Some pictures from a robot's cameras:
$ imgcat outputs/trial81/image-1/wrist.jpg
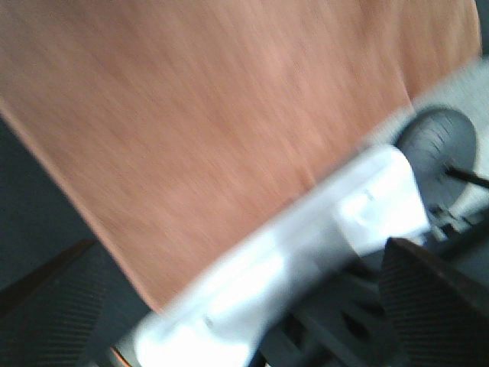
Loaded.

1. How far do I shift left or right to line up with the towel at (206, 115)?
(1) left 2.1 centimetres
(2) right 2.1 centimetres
1
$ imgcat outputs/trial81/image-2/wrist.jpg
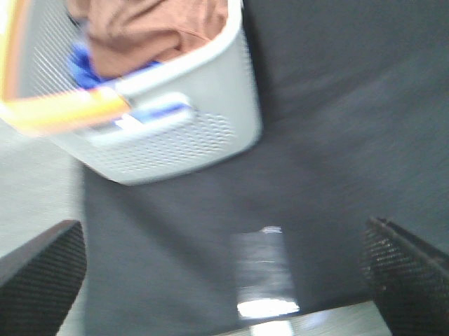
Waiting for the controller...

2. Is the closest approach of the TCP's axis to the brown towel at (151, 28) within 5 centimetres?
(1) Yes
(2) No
2
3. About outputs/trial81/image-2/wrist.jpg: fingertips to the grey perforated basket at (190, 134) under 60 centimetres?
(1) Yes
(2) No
1
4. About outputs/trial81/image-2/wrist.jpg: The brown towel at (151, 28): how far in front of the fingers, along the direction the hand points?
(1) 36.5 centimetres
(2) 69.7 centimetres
1
